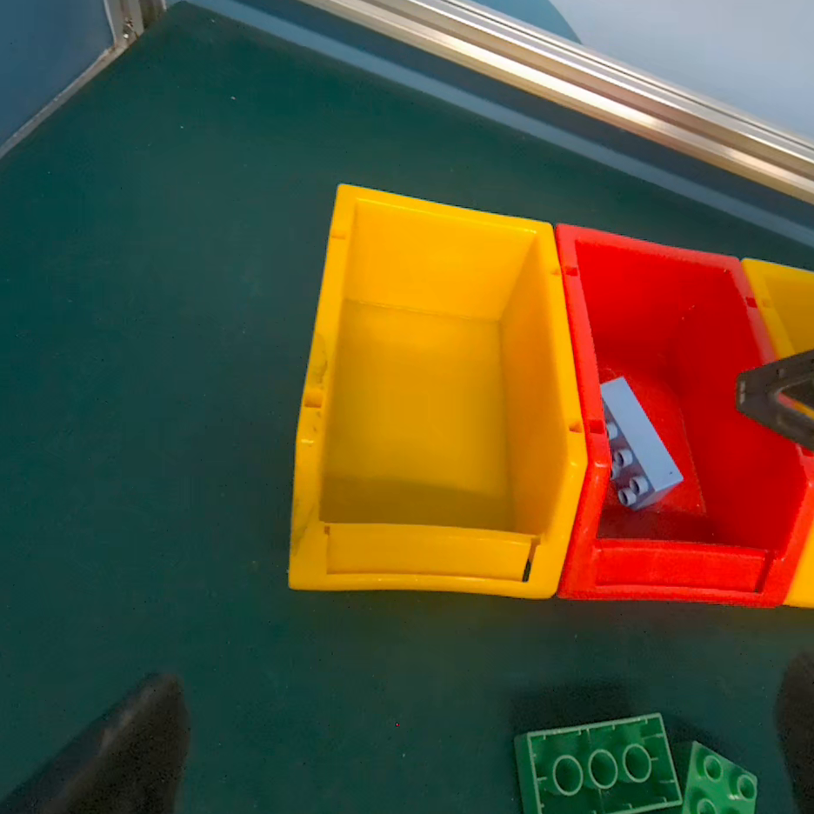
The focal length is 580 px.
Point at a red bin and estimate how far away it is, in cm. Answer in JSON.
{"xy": [666, 319], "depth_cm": 37.7}
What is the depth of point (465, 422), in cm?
33.1
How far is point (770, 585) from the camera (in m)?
0.278
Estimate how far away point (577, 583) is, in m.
0.261
